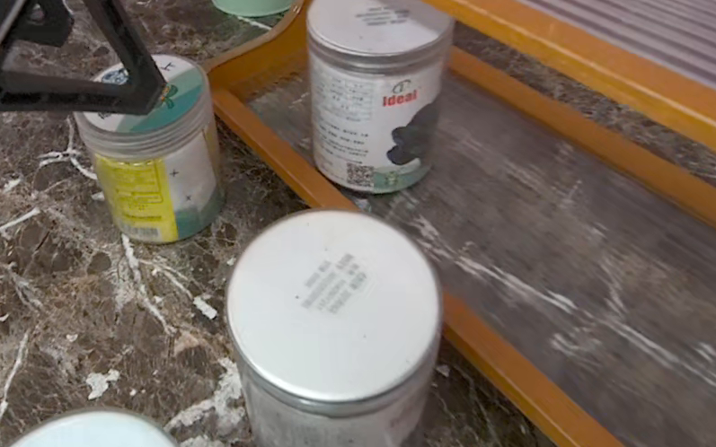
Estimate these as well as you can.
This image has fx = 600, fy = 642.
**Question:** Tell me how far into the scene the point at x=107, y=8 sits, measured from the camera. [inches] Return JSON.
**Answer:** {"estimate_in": 7}

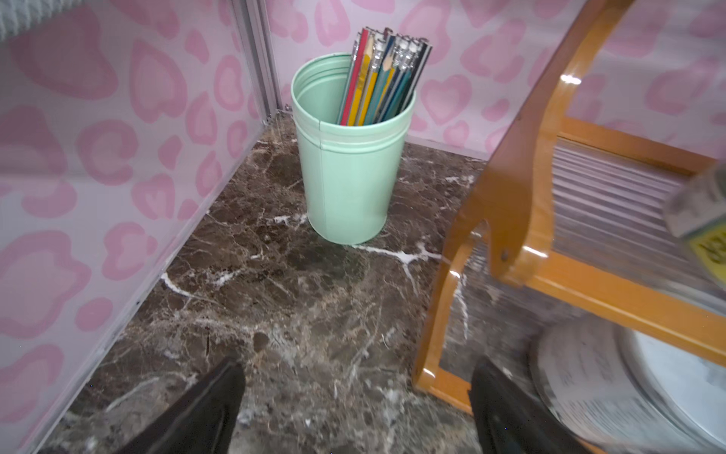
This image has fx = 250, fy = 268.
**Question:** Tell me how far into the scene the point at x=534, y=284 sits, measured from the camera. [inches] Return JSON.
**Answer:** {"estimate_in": 5}

